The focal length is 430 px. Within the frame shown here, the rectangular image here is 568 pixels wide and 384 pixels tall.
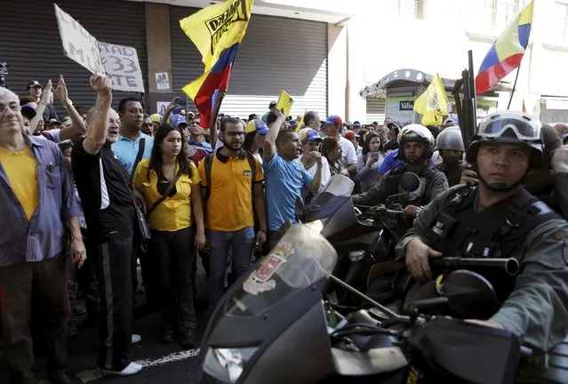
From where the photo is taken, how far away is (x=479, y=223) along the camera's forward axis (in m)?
2.22

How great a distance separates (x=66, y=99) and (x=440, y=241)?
342 cm

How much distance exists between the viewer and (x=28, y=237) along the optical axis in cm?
305

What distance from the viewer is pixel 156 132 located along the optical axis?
162 inches

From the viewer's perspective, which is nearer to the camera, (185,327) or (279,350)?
(279,350)

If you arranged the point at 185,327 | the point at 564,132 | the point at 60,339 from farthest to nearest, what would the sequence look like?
the point at 564,132 > the point at 185,327 > the point at 60,339

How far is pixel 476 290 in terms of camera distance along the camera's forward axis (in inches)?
58.9

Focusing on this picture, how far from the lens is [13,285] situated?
3059 mm

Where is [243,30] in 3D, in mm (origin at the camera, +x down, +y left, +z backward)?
(-1805, 457, -4816)

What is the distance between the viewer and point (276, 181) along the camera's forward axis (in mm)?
4562

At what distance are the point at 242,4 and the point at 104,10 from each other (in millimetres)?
11177

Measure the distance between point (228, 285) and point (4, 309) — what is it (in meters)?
2.66

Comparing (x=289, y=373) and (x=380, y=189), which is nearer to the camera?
(x=289, y=373)

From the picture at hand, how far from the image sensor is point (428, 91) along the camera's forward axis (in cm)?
902

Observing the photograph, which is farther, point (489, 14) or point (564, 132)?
point (489, 14)

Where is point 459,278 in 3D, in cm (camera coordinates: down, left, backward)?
(31, -63, -156)

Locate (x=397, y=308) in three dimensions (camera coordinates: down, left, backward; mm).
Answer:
(698, -684, -2590)

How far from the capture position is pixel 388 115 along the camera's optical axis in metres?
15.5

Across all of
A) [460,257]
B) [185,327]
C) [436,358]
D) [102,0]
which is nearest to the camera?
[436,358]

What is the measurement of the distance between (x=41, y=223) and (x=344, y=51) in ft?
55.5

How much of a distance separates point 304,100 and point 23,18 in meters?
9.93

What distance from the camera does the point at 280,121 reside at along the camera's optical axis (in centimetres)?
450

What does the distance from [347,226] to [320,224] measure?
551mm
